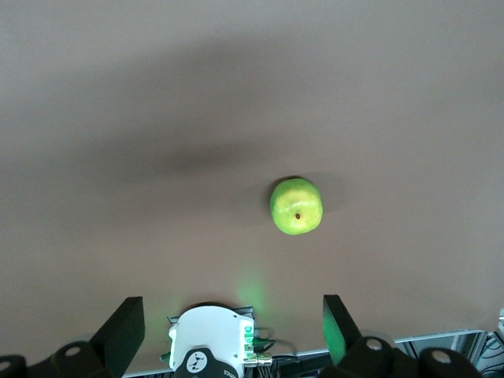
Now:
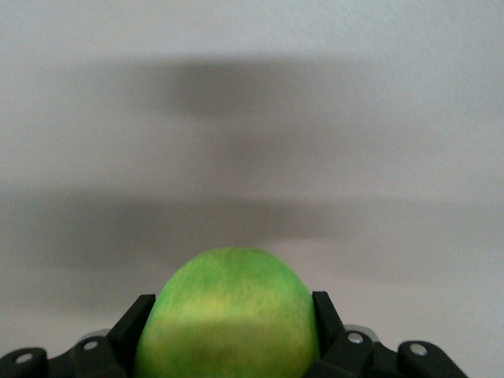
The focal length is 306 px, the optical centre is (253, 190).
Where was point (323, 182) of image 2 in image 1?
[297, 126]
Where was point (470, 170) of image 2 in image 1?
[366, 104]
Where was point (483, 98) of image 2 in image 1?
[360, 70]
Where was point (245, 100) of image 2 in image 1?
[251, 95]
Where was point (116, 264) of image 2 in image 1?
[198, 197]
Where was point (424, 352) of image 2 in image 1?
on the gripper
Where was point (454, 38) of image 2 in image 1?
[338, 48]
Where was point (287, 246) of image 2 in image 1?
[287, 165]
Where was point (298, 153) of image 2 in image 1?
[281, 115]
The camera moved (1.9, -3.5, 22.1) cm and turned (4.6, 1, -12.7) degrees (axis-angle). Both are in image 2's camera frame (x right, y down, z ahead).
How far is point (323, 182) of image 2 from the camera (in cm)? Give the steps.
Same point in image 1: (297, 126)
Lens distortion: small
Without the rotation = (297, 126) rotated by (-4.6, -1, 12.7) degrees = (301, 162)
Shift in x = 301 - 323 = -22 px
Pixels from centre = 301 - 253 = 48 px
Depth = (focal length * move right - pixels from centre * move ahead) / shift = (306 * 1.9 - 48 * 22.1) / (-22) = (581.4 - 1060.8) / (-22) = -479.4 / (-22) = 21.8 cm
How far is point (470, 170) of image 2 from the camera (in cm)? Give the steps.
Same point in image 1: (366, 104)
Lens distortion: small
Without the rotation = (366, 104) rotated by (-4.6, -1, 12.7) degrees = (371, 156)
Shift in x = 371 - 470 = -99 px
Pixels from centre = 371 - 253 = 118 px
Depth = (focal length * move right - pixels from centre * move ahead) / shift = (306 * 1.9 - 118 * 22.1) / (-99) = (581.4 - 2607.8) / (-99) = -2026.4 / (-99) = 20.5 cm
